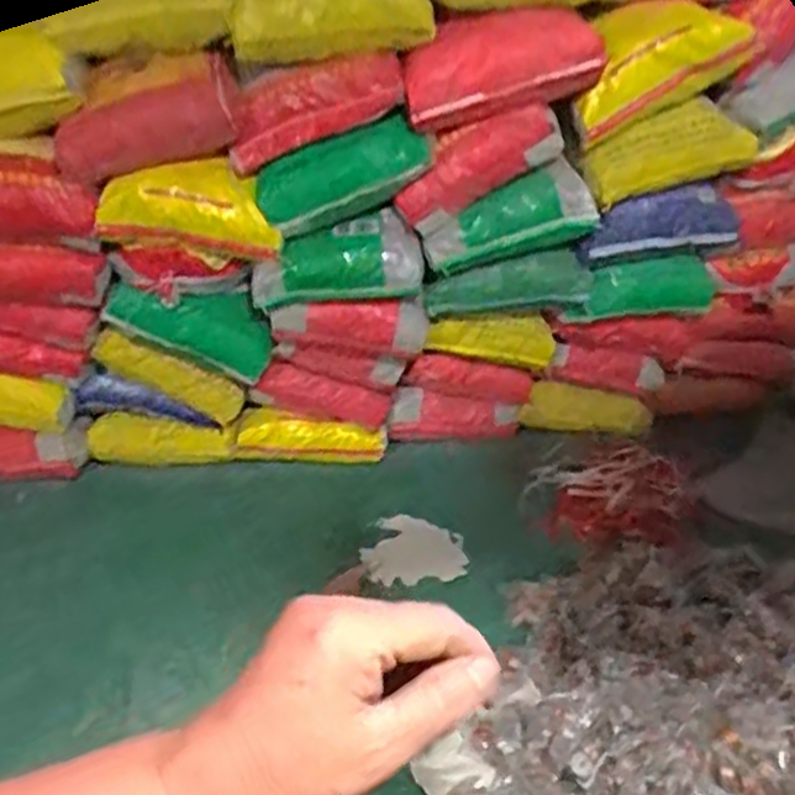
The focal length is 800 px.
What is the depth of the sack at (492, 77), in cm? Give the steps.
Edge pixels: (405, 85), (601, 36)
True size: about 37.7 cm
Size in the image = sqrt((601 - 405)^2 + (85 - 36)^2) = 202 px
Depth = focal length * true size / size in the image = 800 * 37.7 / 202 = 149.3 cm
